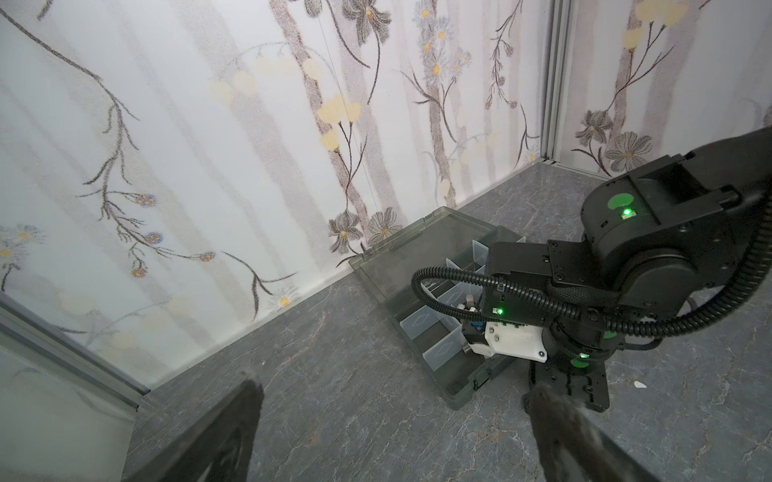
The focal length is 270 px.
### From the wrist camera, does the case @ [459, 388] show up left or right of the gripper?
right

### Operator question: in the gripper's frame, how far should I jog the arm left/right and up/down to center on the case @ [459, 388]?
10 cm right / 26 cm down

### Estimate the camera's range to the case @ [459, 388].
~38 cm

